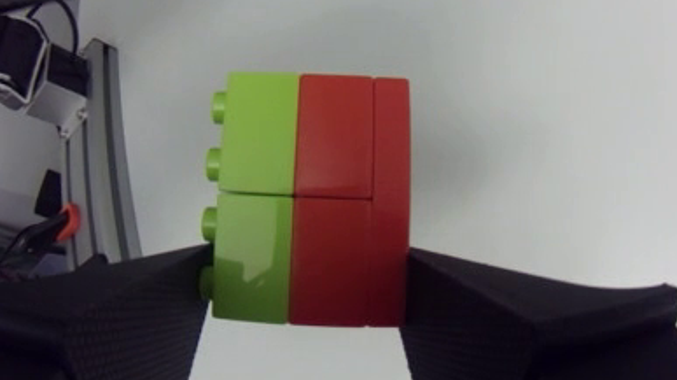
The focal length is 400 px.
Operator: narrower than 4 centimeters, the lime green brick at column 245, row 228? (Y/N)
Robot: Y
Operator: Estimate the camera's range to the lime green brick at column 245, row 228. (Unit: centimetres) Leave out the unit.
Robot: 11.0
